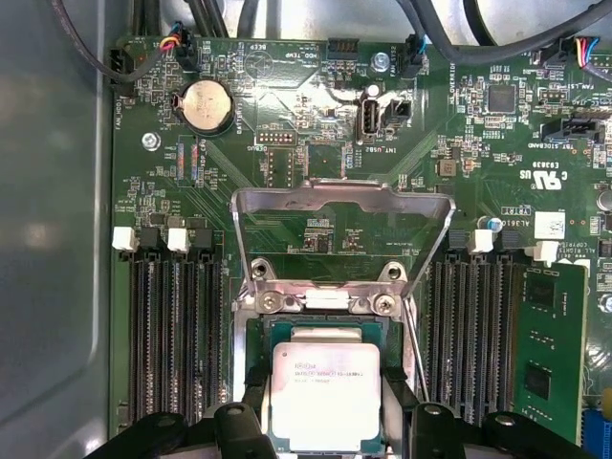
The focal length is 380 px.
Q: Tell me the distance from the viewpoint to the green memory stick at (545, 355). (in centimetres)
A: 14 cm from the camera.
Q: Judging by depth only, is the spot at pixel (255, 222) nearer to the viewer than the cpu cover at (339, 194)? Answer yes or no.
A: No.
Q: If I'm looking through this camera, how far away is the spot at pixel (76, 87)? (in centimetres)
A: Somewhere near 14 cm.
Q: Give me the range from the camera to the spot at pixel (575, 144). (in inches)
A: 6 in.
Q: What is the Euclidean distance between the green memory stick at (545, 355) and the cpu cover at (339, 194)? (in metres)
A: Around 0.10 m, point to point.
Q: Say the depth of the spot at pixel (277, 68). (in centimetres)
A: Maybe 16 cm.
